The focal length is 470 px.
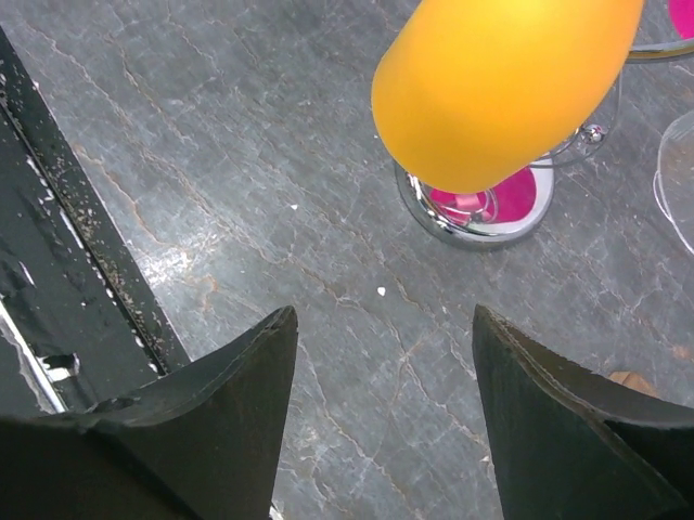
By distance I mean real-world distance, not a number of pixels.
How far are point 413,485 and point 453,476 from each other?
33 millimetres

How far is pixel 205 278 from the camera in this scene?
1.193 feet

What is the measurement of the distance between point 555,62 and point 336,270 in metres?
0.260

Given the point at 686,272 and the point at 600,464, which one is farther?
the point at 686,272

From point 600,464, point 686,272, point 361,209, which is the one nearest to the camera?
point 600,464

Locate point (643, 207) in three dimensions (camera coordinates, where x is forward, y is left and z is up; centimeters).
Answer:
(43.7, -29.4, 5.2)

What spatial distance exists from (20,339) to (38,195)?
10.4 centimetres

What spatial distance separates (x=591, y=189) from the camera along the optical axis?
1.420 feet

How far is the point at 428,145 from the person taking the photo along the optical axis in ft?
0.613

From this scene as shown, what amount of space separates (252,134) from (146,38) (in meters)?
0.117

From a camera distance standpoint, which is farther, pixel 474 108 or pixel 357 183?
pixel 357 183

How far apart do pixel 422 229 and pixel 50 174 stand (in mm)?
288

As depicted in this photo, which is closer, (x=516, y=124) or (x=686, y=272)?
(x=516, y=124)

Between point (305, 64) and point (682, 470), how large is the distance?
16.67 inches

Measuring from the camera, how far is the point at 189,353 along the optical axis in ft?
1.152

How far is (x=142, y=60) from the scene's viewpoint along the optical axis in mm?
394

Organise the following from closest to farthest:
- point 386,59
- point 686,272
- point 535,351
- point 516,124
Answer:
point 535,351, point 516,124, point 386,59, point 686,272

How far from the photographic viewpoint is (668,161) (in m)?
0.160

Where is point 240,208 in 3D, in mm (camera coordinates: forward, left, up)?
(379, 83, 41)

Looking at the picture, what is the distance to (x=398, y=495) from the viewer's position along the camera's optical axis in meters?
0.349

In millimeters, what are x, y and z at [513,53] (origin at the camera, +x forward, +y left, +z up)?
(140, -51, 64)

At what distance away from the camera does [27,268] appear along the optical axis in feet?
1.138

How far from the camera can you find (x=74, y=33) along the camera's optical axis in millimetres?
391
